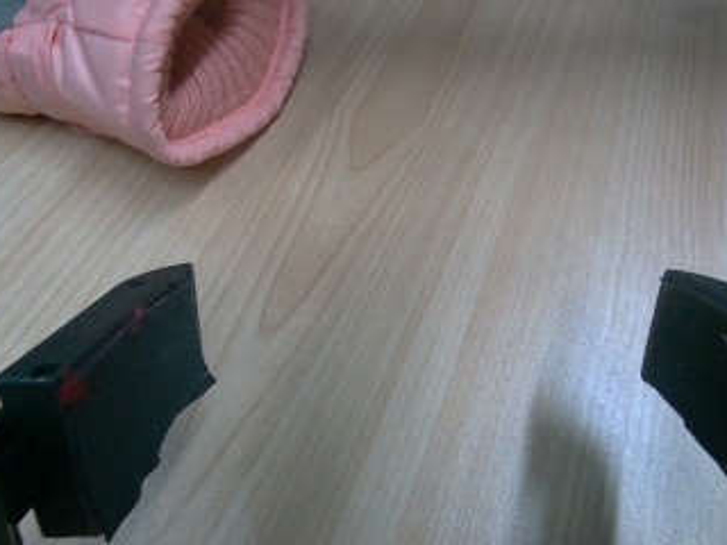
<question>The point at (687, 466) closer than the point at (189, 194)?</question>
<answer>yes</answer>
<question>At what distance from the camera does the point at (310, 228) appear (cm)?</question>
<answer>roughly 14.2 centimeters</answer>
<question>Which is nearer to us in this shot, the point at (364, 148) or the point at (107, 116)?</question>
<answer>the point at (107, 116)</answer>
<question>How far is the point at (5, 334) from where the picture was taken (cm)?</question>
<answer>roughly 12.8 centimeters</answer>
